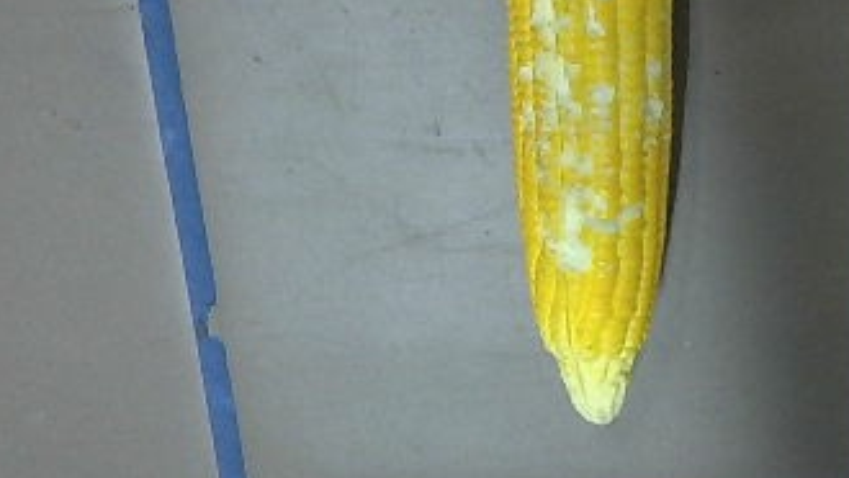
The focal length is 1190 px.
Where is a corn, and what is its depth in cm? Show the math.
Location: (593, 165)
Edges: (513, 146), (672, 146)
Size in the image = 672 - 513 = 159 px
Physical size ~ 4.9 cm
Depth = focal length * physical size / size in the image = 1190 * 4.9 / 159 = 36.7 cm
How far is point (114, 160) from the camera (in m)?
0.408
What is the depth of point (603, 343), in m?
0.383
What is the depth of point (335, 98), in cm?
40.0
